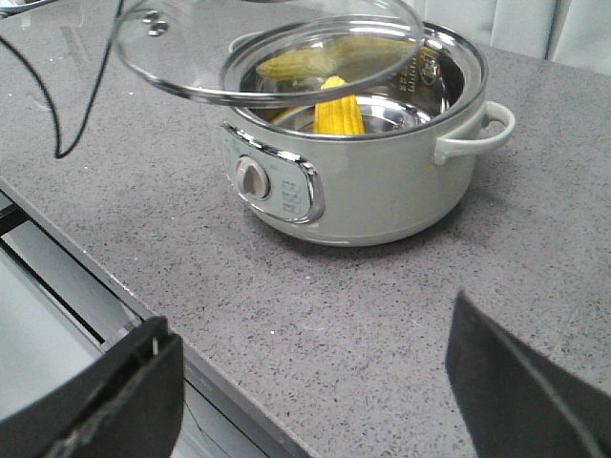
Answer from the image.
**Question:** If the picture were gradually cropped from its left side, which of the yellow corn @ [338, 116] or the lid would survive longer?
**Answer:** the yellow corn

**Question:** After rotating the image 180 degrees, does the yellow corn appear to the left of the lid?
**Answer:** yes

